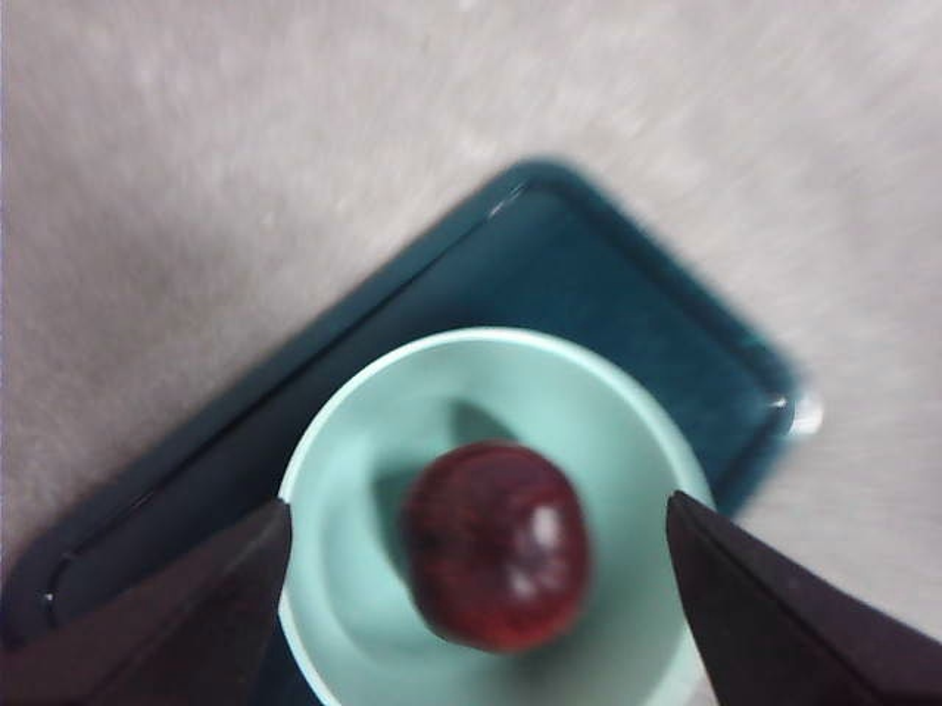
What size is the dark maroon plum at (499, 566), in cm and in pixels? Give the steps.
True size ≈ 6.0 cm
Edge pixels: (482, 441), (511, 650)
Size in pixels = √((511 - 482)² + (650 - 441)²) = 211 px
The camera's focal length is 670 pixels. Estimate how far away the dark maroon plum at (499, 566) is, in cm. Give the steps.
Depth = focal length · true size / size in pixels = 670 · 6.0 / 211 = 19.1 cm
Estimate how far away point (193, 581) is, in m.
0.091
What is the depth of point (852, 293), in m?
0.306
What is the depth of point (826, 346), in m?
0.294
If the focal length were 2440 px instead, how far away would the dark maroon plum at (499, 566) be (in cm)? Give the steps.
Depth = focal length · true size / size in pixels = 2440 · 6.0 / 211 = 69.4 cm
